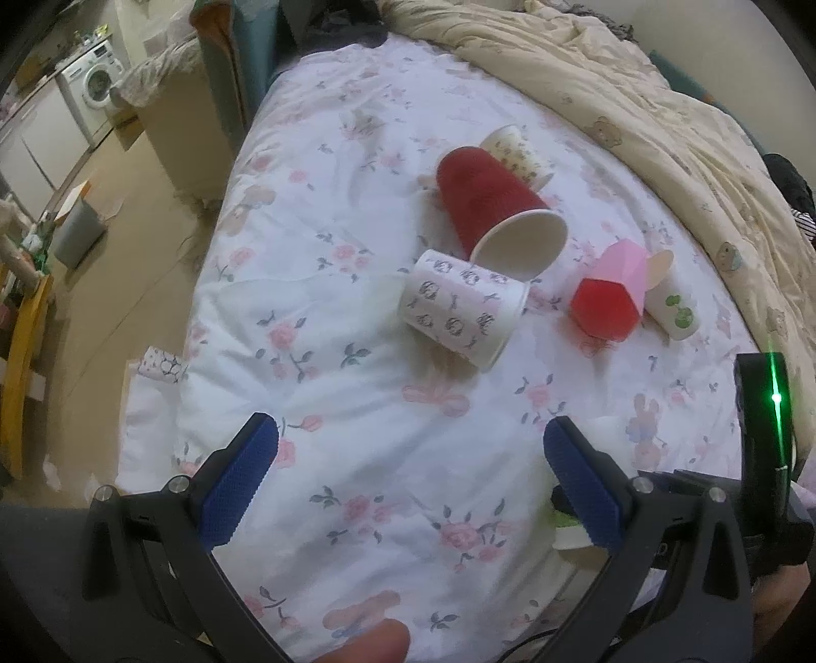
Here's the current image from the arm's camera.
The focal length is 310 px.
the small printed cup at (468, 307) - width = 72 mm
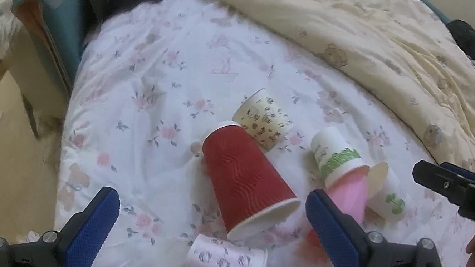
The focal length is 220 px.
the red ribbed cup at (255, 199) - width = 69 mm
